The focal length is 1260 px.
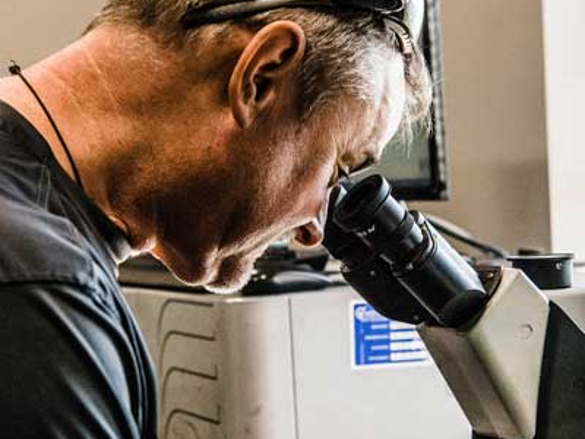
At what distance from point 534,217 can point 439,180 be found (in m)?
0.32

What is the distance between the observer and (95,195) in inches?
42.1

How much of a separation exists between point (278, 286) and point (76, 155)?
29.5 inches

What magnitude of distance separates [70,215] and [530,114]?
4.39 ft

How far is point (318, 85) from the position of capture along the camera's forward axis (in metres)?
1.11

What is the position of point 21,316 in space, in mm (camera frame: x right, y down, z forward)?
(-180, 65, 840)

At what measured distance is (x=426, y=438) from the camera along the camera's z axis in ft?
6.10

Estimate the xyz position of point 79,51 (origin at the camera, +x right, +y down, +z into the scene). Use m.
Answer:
(-0.18, -0.14, 1.09)

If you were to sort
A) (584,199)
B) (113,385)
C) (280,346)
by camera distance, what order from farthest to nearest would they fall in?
(584,199) > (280,346) > (113,385)

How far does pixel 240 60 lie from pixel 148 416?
30 cm

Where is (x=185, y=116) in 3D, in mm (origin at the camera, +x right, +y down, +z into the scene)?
(-91, -87, 1076)

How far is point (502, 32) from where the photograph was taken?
2.25 metres

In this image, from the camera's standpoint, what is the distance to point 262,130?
1.11m

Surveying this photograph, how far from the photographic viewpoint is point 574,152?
217 cm

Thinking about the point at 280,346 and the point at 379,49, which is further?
the point at 280,346

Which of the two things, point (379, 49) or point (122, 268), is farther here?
point (122, 268)

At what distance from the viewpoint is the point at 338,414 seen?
1797 mm

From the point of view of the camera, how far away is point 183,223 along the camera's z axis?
115cm

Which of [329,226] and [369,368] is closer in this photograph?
[329,226]

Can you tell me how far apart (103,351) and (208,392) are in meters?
0.97

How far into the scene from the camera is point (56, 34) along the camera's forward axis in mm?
3075

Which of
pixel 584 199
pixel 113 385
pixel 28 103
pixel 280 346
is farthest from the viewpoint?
pixel 584 199

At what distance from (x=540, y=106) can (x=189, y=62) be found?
121 centimetres
